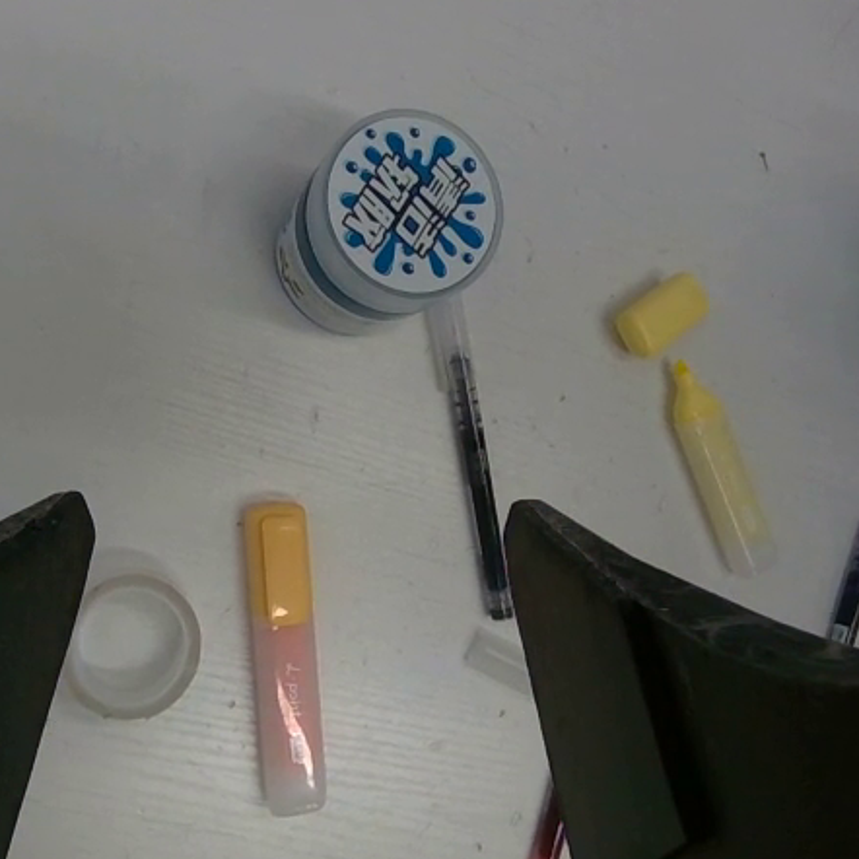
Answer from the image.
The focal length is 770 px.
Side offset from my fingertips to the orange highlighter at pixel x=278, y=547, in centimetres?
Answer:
left 1.1 cm
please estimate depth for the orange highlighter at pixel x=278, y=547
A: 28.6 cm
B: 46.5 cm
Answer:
A
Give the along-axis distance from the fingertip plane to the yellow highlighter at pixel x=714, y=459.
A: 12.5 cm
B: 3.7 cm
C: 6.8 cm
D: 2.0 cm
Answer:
A
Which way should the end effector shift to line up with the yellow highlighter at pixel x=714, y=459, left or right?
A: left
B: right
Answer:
B
